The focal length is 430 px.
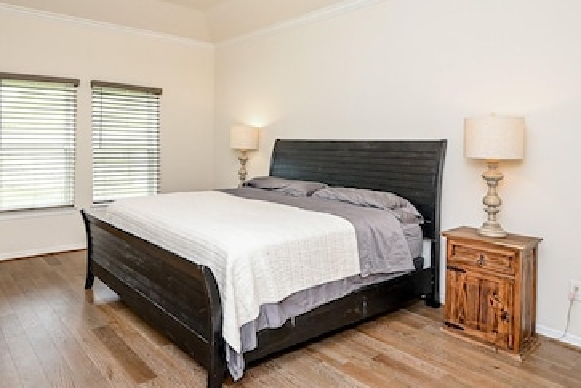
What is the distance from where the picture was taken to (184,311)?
8.45ft

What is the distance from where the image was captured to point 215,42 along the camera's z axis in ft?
20.4

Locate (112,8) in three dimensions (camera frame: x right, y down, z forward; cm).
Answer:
(-218, -226, 483)

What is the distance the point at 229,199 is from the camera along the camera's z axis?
3946 mm

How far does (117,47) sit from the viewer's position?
17.1ft

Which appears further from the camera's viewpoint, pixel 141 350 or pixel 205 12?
pixel 205 12

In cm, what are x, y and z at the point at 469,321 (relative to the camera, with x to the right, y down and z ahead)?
(119, 85, 331)

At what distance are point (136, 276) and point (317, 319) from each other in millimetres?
1289

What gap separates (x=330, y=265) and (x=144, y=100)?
3917mm

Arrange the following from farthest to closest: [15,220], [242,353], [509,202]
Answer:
[15,220] → [509,202] → [242,353]

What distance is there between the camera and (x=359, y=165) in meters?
4.39

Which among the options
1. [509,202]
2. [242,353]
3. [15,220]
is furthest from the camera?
[15,220]

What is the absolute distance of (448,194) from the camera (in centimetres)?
391

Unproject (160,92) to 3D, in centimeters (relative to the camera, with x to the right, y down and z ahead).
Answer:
(-182, -141, 570)

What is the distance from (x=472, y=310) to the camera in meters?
3.28

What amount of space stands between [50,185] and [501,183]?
4685 millimetres

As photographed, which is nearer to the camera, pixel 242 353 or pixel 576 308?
pixel 242 353

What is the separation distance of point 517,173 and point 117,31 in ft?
15.3

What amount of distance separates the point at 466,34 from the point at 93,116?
4.19 m

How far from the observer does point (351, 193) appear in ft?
13.1

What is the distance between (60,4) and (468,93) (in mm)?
4376

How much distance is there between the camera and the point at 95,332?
3022mm
